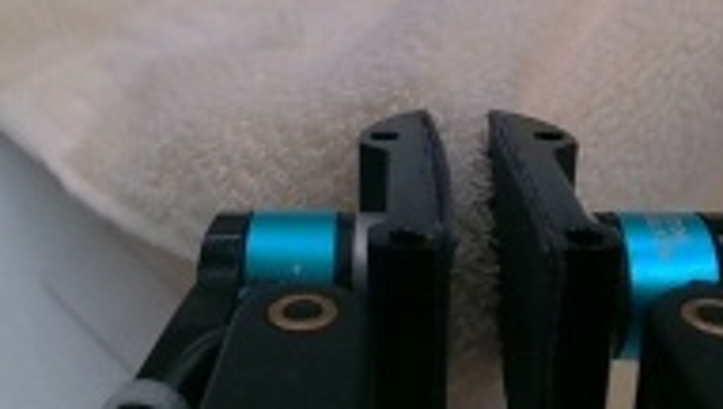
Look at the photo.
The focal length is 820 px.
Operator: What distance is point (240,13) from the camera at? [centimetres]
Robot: 23.4
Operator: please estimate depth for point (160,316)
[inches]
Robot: 7.7
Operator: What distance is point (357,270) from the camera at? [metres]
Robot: 0.086
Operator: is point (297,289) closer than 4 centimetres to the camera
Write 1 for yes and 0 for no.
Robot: 0
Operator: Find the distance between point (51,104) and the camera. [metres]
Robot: 0.221
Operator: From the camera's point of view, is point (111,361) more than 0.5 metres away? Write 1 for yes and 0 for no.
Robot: 0
